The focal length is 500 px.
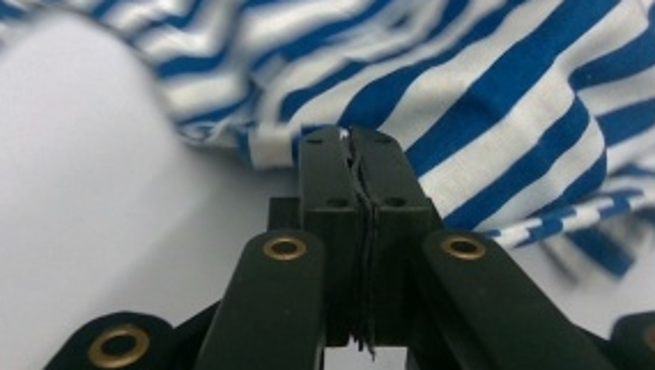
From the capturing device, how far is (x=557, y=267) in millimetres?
159

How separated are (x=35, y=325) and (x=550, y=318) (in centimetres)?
11.4

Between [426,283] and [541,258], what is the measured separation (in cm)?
9.9

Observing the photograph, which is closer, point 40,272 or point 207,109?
point 40,272

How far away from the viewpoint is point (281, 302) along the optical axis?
0.065m

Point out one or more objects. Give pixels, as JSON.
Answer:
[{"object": "striped shirt", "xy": [465, 63]}]

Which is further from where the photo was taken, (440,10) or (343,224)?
(440,10)

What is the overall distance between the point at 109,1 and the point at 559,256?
16.7 cm

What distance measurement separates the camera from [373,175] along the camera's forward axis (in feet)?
0.317

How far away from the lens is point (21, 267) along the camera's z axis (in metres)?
0.122

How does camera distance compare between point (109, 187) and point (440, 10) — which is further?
point (440, 10)

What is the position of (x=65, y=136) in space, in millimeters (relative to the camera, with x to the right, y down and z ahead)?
(-75, -14, 139)

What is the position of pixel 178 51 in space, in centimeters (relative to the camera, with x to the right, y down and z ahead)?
(-4.8, -4.3, 15.9)

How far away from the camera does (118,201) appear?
0.135 metres

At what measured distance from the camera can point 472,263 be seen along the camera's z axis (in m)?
0.074

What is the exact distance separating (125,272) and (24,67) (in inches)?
2.82

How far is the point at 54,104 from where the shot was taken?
0.143 metres

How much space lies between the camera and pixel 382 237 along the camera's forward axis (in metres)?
0.085
